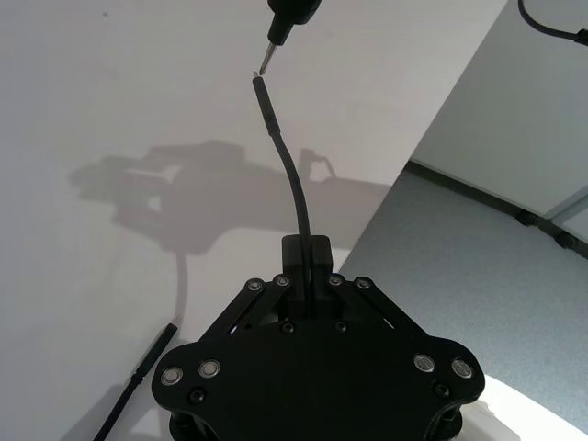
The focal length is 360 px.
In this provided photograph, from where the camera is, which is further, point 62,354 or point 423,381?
point 62,354

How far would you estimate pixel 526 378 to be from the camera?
1033 mm

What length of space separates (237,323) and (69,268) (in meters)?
0.164

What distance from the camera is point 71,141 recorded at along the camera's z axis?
0.927 ft

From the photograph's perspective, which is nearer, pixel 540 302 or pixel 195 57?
pixel 195 57

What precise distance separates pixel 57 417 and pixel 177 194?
6.13 inches

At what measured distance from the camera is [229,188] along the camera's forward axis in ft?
0.926

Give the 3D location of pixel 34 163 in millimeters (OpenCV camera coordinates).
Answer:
(-194, -45, 268)

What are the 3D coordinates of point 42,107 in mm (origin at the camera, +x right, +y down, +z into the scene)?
(-207, -96, 294)

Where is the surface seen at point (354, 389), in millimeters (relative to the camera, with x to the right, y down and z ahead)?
(16, 43, 95)

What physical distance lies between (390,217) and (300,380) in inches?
46.87

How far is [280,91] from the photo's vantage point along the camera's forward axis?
0.343m

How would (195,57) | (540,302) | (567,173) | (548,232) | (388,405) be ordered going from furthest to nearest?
(548,232) > (540,302) > (567,173) > (195,57) > (388,405)

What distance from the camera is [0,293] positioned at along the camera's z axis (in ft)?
0.729

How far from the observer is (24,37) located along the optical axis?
329mm

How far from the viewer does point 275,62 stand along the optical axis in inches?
14.26

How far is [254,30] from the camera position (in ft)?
1.252

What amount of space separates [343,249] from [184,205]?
0.123 meters

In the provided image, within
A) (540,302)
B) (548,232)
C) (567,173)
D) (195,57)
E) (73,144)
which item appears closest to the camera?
(73,144)

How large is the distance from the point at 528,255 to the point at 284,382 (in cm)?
139.5

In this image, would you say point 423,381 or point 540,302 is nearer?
point 423,381

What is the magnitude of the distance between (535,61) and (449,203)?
551mm

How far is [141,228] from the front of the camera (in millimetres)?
256
